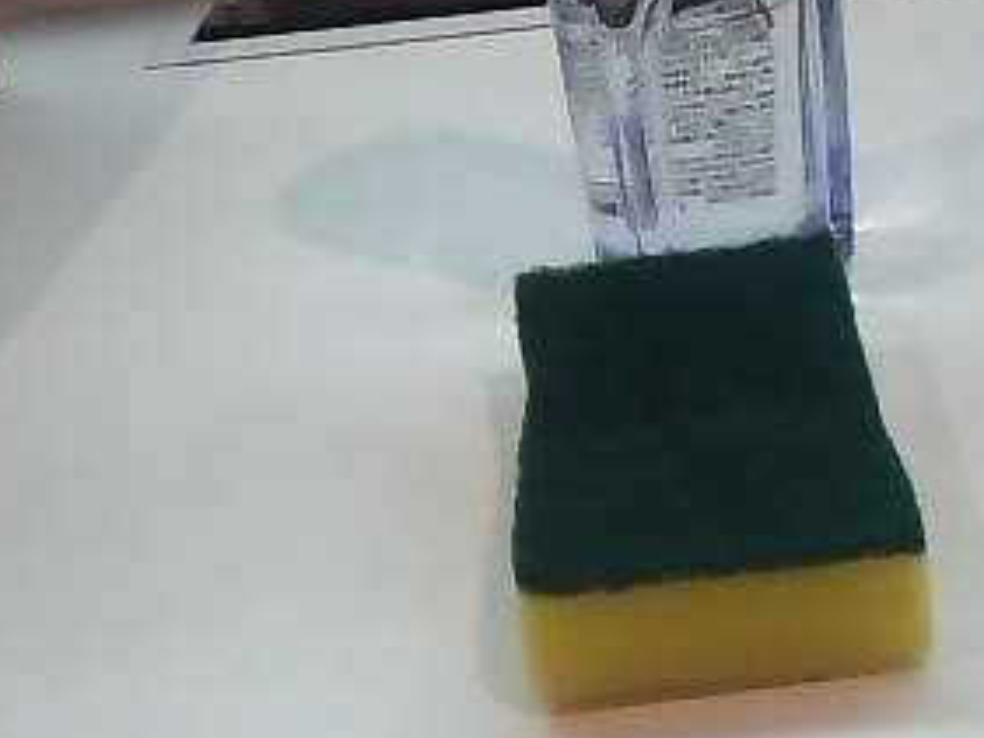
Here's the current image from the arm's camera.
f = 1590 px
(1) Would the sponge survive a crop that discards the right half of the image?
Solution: No.
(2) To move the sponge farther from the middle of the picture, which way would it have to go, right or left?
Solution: Right.
